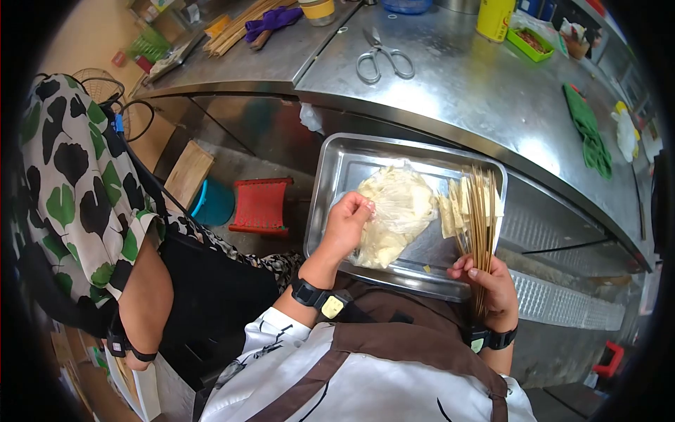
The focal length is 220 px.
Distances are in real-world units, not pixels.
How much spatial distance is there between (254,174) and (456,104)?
120.8 cm

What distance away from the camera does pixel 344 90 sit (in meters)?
0.365

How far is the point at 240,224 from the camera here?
0.904m

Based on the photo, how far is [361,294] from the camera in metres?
0.378

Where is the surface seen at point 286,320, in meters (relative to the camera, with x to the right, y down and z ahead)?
(-0.086, 0.190, 0.309)

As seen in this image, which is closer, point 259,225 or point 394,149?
point 394,149

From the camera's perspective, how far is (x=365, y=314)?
34.0 centimetres

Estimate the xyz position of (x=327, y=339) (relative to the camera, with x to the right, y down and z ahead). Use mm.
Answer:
(-14, 159, 219)

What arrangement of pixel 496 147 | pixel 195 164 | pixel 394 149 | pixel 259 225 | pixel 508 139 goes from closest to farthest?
pixel 508 139
pixel 496 147
pixel 394 149
pixel 259 225
pixel 195 164

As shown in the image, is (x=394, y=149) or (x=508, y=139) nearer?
(x=508, y=139)

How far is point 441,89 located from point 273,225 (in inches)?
30.15

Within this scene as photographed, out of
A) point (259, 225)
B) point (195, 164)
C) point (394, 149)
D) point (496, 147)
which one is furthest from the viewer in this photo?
point (195, 164)

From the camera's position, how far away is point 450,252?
408mm

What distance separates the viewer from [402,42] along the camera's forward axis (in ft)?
1.223

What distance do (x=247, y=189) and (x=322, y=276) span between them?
2.429 ft

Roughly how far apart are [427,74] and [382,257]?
367mm

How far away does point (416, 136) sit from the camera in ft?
1.625

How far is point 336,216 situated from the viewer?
0.329 meters

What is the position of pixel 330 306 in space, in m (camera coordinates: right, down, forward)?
(-0.014, 0.157, 0.308)

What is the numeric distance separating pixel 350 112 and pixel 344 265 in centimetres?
32.9

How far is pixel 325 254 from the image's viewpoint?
12.44 inches

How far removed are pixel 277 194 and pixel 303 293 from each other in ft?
2.046

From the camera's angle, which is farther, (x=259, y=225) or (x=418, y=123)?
(x=259, y=225)
